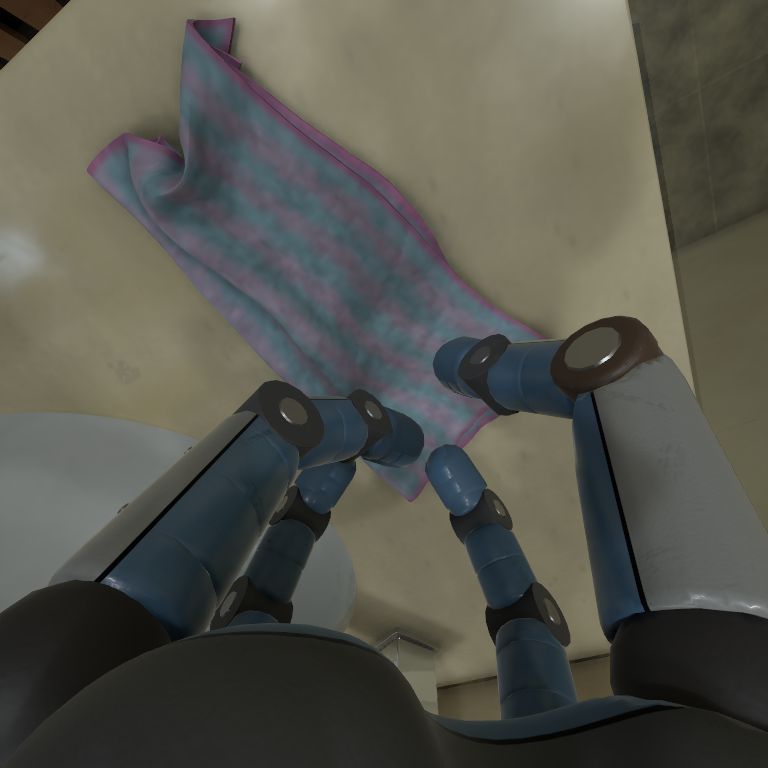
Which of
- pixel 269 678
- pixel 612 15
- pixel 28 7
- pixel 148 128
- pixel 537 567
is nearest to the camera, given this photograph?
pixel 269 678

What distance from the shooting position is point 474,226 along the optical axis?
7.60 inches

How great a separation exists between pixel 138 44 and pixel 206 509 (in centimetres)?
20.4

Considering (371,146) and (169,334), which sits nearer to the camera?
(371,146)

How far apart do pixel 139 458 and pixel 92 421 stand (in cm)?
7.6

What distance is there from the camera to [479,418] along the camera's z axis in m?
0.25

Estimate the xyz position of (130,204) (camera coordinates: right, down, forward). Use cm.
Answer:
(-12.1, -8.6, 18.5)

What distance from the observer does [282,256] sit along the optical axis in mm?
200

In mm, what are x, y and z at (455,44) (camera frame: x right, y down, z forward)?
(29, -139, 158)

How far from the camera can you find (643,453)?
0.06 metres

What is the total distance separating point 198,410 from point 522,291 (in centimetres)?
21.4

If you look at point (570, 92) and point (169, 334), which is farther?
point (169, 334)

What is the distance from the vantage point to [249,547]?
71 millimetres

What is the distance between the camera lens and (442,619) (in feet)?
1.21

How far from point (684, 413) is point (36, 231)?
283 millimetres

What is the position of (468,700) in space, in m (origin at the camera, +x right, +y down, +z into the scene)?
(0.091, 0.342, 0.417)

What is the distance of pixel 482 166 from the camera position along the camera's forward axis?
18.0 cm

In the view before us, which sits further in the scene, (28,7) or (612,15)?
(28,7)

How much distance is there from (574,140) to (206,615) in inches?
8.48

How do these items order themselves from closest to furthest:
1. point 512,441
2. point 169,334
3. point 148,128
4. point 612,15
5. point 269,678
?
point 269,678
point 612,15
point 148,128
point 169,334
point 512,441

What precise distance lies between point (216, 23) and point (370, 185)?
8.4 cm

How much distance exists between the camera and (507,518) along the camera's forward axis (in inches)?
6.62

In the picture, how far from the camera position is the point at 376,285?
203 mm
